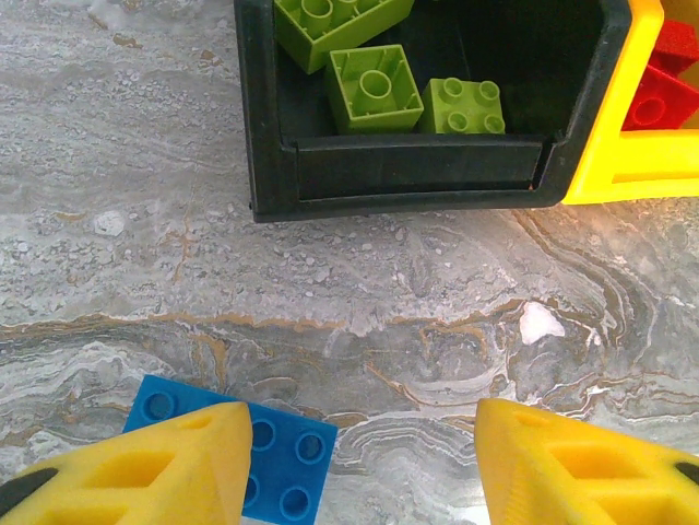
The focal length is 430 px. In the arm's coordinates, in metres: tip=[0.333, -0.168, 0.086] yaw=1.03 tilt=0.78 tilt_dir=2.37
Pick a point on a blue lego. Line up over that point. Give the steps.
Blue lego: at (292, 445)
Going straight down, the gripper lands at: (327, 416)
Gap right in the picture ≈ -0.011 m
Gap up in the picture ≈ -0.009 m
Picture right, in the arm's axes = (cos(yaw), sin(yaw)) = (cos(1.03), sin(1.03)) = (0.515, 0.857)
Picture up, in the arm's axes = (-sin(yaw), cos(yaw)) = (-0.857, 0.515)
Move = gap right × picture right + gap up × picture up = -0.011 × (0.515, 0.857) + (-0.009) × (-0.857, 0.515) = (0.002, -0.014) m
Goal = tip + move = (0.333, -0.168) + (0.002, -0.014) = (0.335, -0.182) m
Length of the move = √(0.002² + (-0.014)²) = 0.014 m
Lined up before the move (within 0.02 m)? 0.014 < 0.02, so yes
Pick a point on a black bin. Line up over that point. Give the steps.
Black bin: at (549, 51)
Going straight down, the gripper lands at: (327, 416)
Gap right in the picture ≈ 0.075 m
Gap up in the picture ≈ 0.126 m
Picture right, in the arm's axes = (cos(yaw), sin(yaw)) = (cos(1.03), sin(1.03)) = (0.515, 0.857)
Picture up, in the arm's axes = (-sin(yaw), cos(yaw)) = (-0.857, 0.515)
Move = gap right × picture right + gap up × picture up = 0.075 × (0.515, 0.857) + 0.126 × (-0.857, 0.515) = (-0.069, 0.129) m
Goal = tip + move = (0.333, -0.168) + (-0.069, 0.129) = (0.264, -0.039) m
Length of the move = √((-0.069)² + 0.129²) = 0.146 m
Lined up before the move (within 0.02 m)? 0.146 ≥ 0.02, so no
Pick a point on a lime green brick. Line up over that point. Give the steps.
Lime green brick: at (314, 27)
Going straight down, the gripper lands at: (327, 416)
Gap right in the picture ≈ -0.010 m
Gap up in the picture ≈ 0.153 m
Picture right, in the arm's axes = (cos(yaw), sin(yaw)) = (cos(1.03), sin(1.03)) = (0.515, 0.857)
Picture up, in the arm's axes = (-sin(yaw), cos(yaw)) = (-0.857, 0.515)
Move = gap right × picture right + gap up × picture up = -0.010 × (0.515, 0.857) + 0.153 × (-0.857, 0.515) = (-0.136, 0.070) m
Goal = tip + move = (0.333, -0.168) + (-0.136, 0.070) = (0.197, -0.098) m
Length of the move = √((-0.136)² + 0.070²) = 0.153 m
Lined up before the move (within 0.02 m)? 0.153 ≥ 0.02, so no
